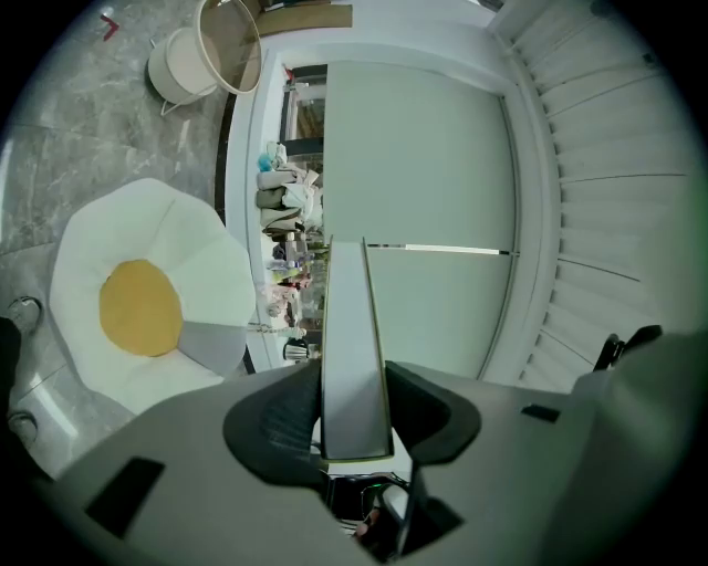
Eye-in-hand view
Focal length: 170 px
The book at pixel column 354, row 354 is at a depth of 0.096 meters.
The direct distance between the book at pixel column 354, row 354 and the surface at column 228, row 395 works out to 0.069 meters.
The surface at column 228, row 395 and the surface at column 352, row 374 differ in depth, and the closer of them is the surface at column 228, row 395.
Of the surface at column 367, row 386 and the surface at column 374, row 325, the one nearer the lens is the surface at column 367, row 386.
